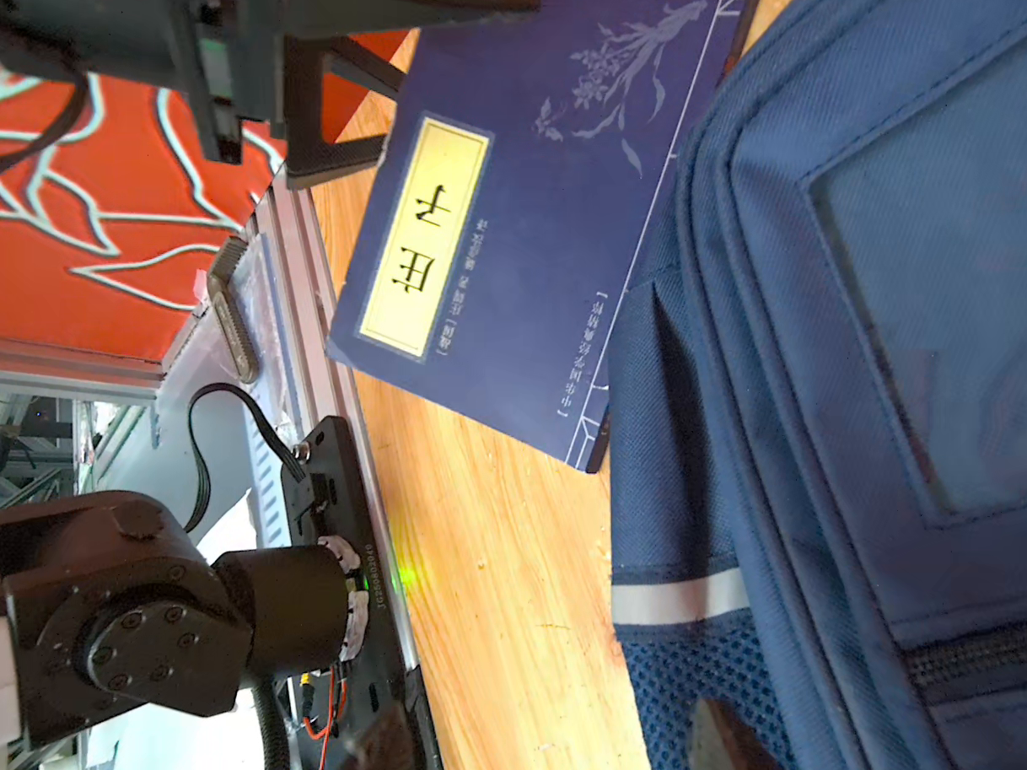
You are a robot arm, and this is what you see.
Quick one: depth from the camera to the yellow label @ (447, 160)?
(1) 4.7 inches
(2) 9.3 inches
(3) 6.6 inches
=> 2
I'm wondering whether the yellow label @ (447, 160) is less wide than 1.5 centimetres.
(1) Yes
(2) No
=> 2
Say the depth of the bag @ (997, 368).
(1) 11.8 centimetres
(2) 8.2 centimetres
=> 1
